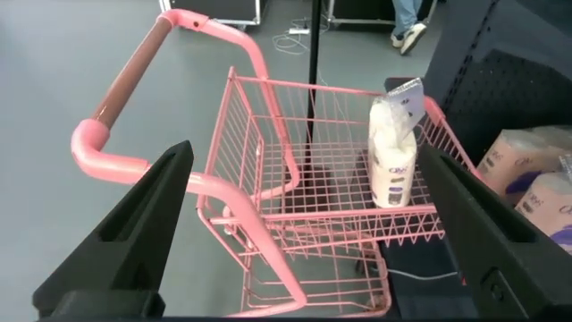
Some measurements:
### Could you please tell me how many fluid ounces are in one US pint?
16 fluid ounces

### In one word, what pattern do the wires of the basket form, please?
Grid

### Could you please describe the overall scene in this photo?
A pink wire shopping cart stands on a smooth grey floor, seen between the dark fingers of a gripper. Several wrapped packages sit on a dark shelf unit to the right, and part of a person's leg and shoe is visible in the background.

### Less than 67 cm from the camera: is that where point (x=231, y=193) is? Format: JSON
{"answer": true}

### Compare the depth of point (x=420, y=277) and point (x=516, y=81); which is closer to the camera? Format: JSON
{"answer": "point (x=516, y=81)"}

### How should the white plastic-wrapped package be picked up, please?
Gently, around its middle, without tearing the wrapping.

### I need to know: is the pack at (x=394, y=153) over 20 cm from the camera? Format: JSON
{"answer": true}

